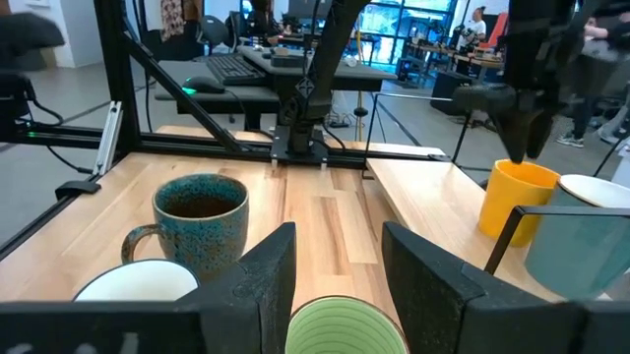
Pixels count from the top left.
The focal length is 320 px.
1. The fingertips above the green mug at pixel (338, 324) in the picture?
yes
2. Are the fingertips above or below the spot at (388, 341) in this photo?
above
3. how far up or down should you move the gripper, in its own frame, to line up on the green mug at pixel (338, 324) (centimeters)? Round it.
down by 14
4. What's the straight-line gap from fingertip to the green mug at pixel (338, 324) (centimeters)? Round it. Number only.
18
